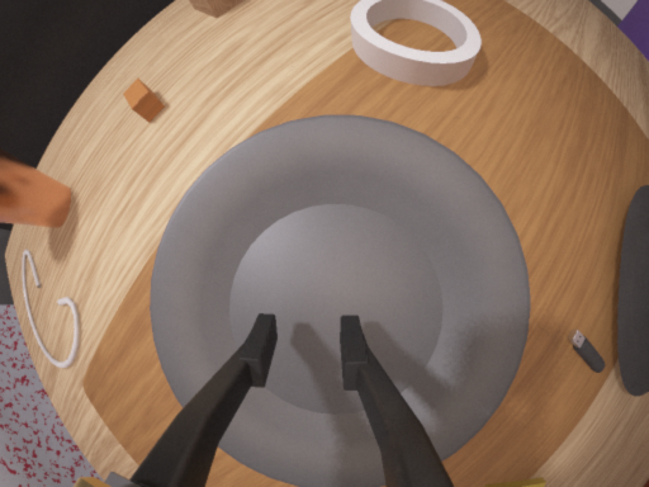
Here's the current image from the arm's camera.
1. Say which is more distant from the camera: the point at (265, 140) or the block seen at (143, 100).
block seen at (143, 100)
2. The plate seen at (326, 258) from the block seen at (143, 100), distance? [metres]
0.19
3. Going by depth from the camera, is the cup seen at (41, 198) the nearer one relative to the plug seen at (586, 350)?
No.
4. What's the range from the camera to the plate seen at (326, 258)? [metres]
0.14
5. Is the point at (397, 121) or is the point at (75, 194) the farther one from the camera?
point at (75, 194)
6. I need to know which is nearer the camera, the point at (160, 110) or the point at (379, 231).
point at (379, 231)
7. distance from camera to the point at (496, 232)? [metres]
0.12
